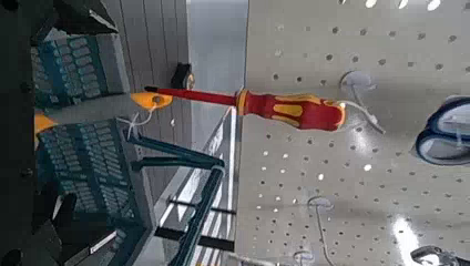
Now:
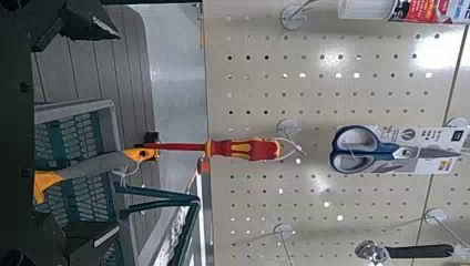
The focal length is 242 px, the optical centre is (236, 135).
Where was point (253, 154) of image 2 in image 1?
[304, 121]
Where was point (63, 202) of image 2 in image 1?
[72, 143]
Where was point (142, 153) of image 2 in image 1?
[155, 99]
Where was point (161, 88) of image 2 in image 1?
[201, 10]
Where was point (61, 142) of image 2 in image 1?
[58, 74]
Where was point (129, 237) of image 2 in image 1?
[142, 188]
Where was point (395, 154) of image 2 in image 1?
out of view
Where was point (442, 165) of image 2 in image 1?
out of view
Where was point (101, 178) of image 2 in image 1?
[108, 124]
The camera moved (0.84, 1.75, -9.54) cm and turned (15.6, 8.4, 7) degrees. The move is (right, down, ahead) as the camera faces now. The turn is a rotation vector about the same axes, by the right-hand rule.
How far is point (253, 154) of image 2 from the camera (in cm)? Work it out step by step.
In image 1: (304, 121)
Lens distortion: small
Corrected for the turn = (304, 121) rotated by (-15.6, -8.4, -7) degrees = (270, 181)
Disparity in y = 181 - 154 = 27 px
Pixels from centre = 181 - 135 = 46 px
Depth = (focal length * move down - pixels from centre * move ahead) / disparity = (242 * 1.75 - 46 * (-9.54)) / 27 = (423.5 - (-438.84)) / 27 = 862.34 / 27 = 31.9 cm
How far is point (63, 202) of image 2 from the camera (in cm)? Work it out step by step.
In image 1: (72, 143)
Lens distortion: small
Corrected for the turn = (72, 143) rotated by (-15.6, -8.4, -7) degrees = (8, 244)
Disparity in x = 8 - 63 = -55 px
Pixels from centre = 8 - 236 = -228 px
Depth = (focal length * move right - pixels from centre * move ahead) / disparity = (242 * 0.84 - (-228) * (-9.54)) / (-55) = (203.28 - 2175.12) / (-55) = -1971.84 / (-55) = 35.9 cm
